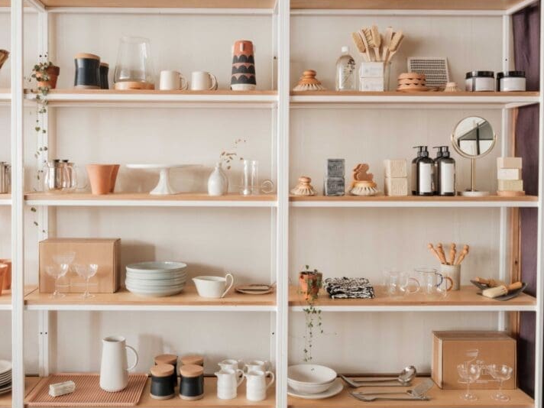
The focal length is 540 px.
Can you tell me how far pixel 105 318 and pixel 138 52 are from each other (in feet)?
4.36

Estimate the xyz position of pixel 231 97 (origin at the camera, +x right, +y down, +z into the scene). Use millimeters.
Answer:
(-177, -468, 2341)

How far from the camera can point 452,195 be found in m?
2.50

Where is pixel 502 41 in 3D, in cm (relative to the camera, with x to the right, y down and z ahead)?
(114, -81, 274)

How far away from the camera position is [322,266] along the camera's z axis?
2761 millimetres

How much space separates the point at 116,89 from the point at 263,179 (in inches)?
33.2

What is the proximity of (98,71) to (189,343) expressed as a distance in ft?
4.62

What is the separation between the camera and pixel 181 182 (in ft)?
8.68

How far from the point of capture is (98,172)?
2339 millimetres

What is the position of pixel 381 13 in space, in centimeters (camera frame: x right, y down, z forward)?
(54, -95, 268)

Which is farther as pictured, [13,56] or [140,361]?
[140,361]

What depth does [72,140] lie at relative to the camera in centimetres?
261

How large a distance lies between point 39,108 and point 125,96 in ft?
1.90

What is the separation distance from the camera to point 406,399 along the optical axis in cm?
251

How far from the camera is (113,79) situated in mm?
2510

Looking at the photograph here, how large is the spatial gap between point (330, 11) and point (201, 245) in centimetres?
133

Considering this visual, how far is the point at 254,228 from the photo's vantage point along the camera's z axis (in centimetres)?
272

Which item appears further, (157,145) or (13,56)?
(157,145)

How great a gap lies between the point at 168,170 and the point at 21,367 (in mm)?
1063

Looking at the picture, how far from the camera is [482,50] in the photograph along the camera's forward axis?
2.74 meters
